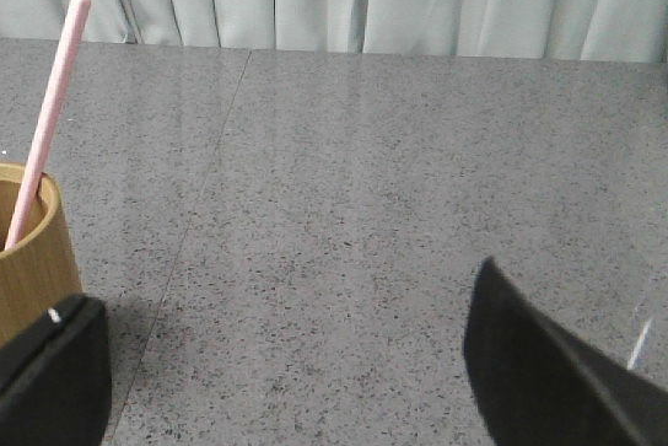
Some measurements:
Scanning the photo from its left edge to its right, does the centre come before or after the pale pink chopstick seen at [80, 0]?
after
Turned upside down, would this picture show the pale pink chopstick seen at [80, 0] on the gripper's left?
no
